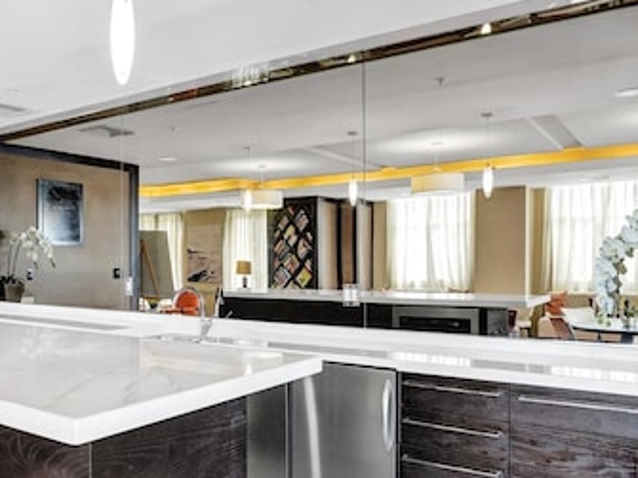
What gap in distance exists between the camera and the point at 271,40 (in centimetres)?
331

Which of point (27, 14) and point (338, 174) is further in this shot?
point (338, 174)

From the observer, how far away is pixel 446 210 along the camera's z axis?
3.16 m

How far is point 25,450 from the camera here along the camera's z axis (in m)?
1.47

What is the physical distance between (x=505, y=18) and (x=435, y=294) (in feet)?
4.29

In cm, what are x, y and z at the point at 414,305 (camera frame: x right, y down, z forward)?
(46, 34, 322)

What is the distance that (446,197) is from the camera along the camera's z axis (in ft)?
10.4

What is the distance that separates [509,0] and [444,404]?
173 cm

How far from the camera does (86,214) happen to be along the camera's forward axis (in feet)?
16.5

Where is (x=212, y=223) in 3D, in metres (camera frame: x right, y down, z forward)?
(-0.68, -0.09, 3.91)

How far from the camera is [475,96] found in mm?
3443

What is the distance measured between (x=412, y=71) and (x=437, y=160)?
515mm

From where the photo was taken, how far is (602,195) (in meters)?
2.79

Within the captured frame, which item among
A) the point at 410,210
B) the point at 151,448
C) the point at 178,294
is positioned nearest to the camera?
the point at 151,448

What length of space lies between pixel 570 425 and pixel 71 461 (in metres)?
1.81

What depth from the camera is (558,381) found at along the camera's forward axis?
243cm

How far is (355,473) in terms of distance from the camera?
2.80 meters

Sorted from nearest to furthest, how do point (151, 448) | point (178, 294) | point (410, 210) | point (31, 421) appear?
point (31, 421) < point (151, 448) < point (410, 210) < point (178, 294)

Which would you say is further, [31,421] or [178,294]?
[178,294]

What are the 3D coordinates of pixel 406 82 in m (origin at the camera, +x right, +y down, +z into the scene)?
(0.45, -0.82, 3.47)

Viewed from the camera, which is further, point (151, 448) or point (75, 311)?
point (75, 311)

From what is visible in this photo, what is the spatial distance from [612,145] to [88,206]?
3.79m

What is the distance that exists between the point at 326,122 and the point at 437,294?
45.9 inches
